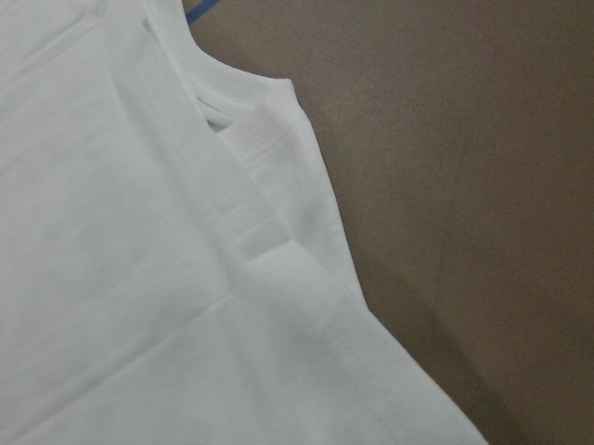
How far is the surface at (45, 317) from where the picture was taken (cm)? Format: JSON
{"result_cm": 22.6}
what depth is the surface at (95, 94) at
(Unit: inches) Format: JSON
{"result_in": 10.6}
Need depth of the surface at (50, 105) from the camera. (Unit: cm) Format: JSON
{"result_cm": 28.0}
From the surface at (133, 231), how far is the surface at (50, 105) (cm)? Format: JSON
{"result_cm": 12.4}
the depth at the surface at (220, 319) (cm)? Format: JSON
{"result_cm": 19.5}
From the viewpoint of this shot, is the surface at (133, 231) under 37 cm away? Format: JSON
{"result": true}
